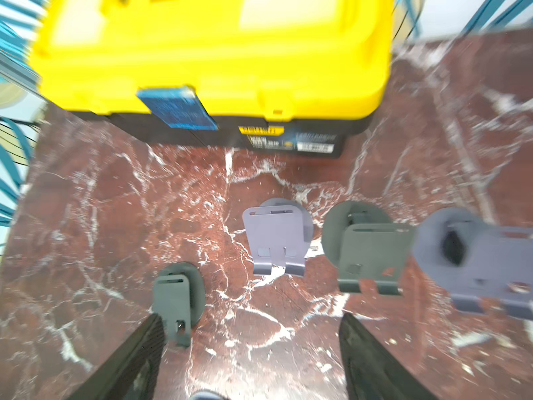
### Measure how far the grey folding phone stand at column 366, row 243 is from the gripper's fingertips. (Unit: centimeters)
about 15.5 cm

